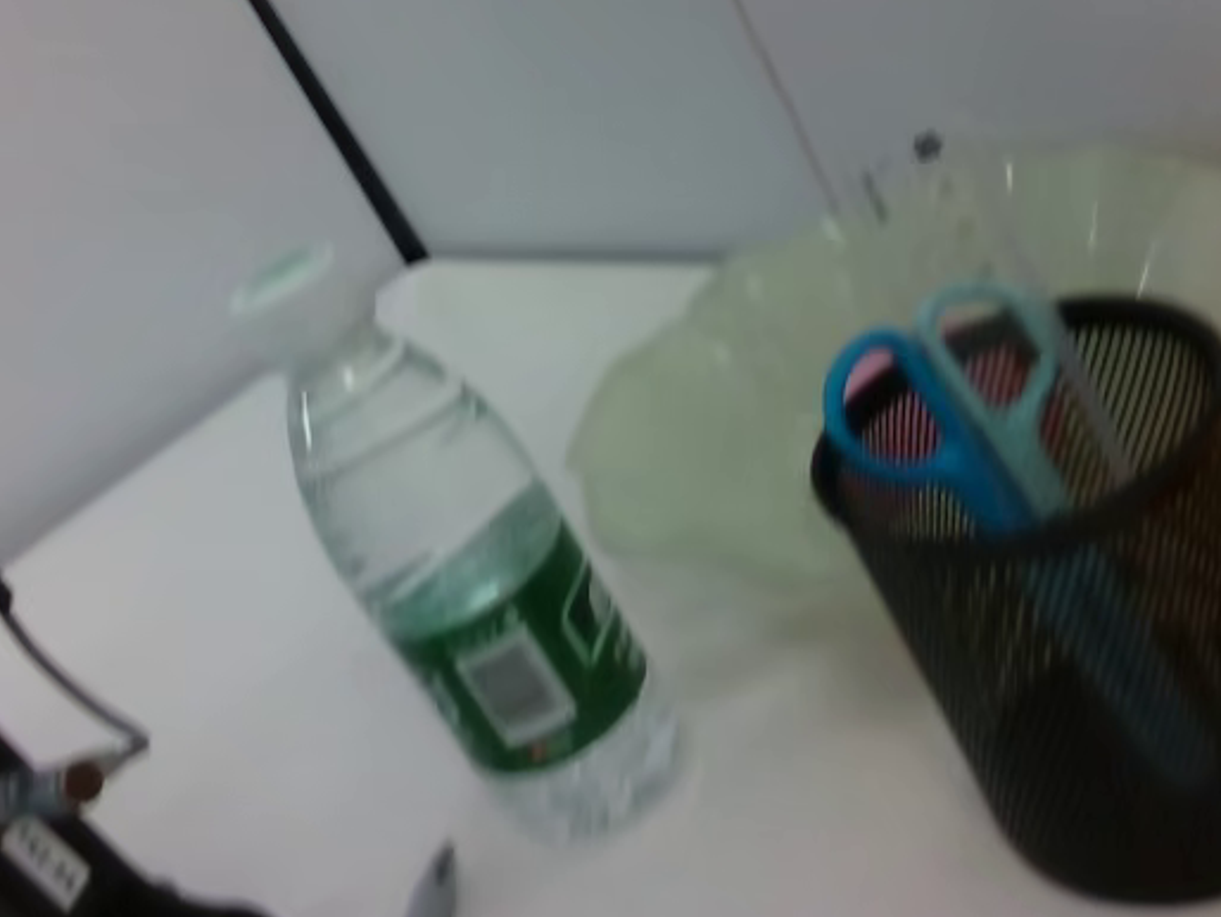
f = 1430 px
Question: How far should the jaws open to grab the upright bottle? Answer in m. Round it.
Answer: 0.06

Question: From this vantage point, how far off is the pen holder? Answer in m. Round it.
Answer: 0.27

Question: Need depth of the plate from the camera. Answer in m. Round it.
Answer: 0.52

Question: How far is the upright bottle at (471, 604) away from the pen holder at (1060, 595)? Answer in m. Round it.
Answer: 0.15

